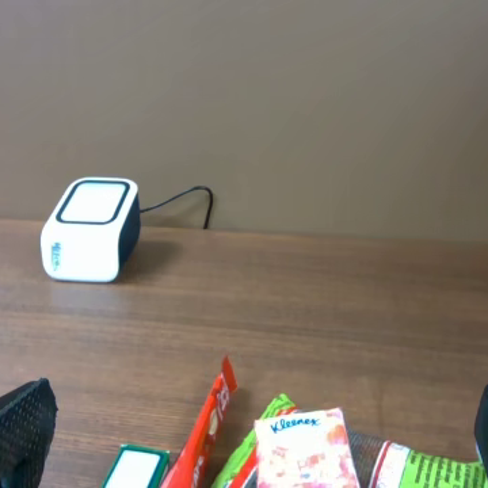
What would it take, sideways and vertically, for the arm to point at the red packet at [190, 466]?
A) 4.4cm left, then 14.9cm up
B) 4.4cm right, then 14.9cm up
C) 4.4cm right, then 14.9cm down
D) 4.4cm left, then 14.9cm down
D
Along the line the hand is pointing, how far ahead of the fingertips does the red packet at [190, 466] lie?
A) 2.5cm
B) 10.2cm
C) 20.6cm
D) 5.0cm
B
